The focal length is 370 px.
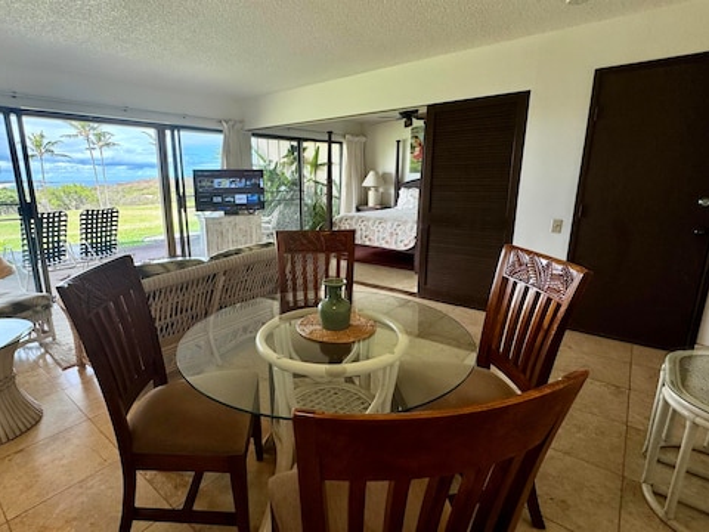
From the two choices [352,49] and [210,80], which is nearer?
[352,49]

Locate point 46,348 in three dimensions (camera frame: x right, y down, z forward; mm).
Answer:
(-2457, 653, 2712)

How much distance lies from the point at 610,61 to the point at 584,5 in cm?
51

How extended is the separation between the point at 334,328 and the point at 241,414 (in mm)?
477

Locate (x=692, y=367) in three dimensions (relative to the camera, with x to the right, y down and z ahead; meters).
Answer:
(1.40, 0.42, 1.74)

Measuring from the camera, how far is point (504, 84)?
131 inches

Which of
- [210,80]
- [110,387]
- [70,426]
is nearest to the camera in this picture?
[110,387]

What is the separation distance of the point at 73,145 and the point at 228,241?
2.19 metres

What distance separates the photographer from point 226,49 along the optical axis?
314cm

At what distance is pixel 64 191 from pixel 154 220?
1098mm

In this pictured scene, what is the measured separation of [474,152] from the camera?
3.55 metres

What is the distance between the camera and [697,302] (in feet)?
9.63

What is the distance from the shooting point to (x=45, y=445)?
5.64ft

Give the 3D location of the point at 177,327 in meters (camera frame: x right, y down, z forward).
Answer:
(-1.06, 0.37, 2.12)

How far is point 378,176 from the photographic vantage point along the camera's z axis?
7729mm

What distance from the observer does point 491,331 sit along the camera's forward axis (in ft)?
5.86

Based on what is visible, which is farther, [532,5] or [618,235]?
[618,235]

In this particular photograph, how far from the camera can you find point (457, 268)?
151 inches

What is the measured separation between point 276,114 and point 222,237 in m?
1.85

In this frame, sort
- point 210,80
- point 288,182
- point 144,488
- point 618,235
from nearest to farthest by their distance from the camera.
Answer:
point 144,488 → point 618,235 → point 210,80 → point 288,182

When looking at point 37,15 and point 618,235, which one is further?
point 618,235

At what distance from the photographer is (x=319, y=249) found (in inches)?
88.1

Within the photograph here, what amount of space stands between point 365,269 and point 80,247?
12.2 ft
